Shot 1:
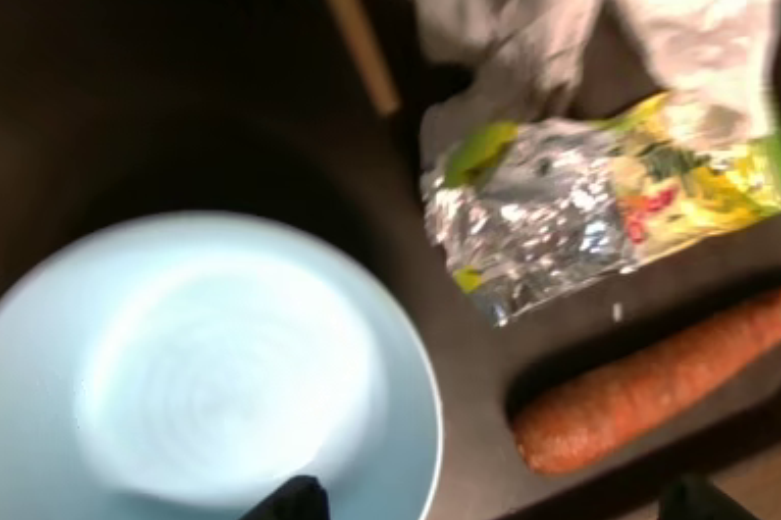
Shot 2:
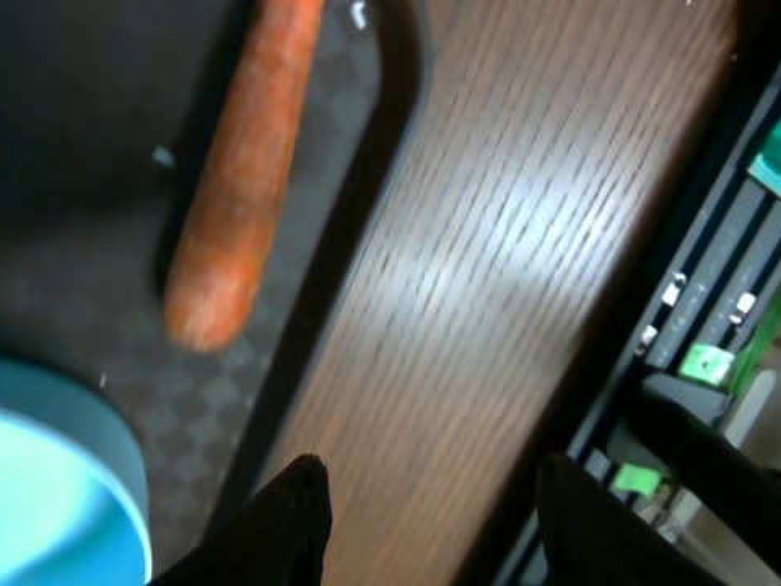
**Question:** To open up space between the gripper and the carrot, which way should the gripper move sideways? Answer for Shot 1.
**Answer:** left

